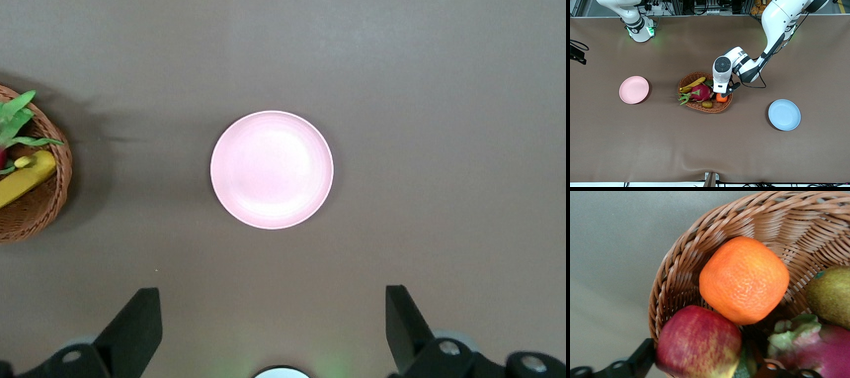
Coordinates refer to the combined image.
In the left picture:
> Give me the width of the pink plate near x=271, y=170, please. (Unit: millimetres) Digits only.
198
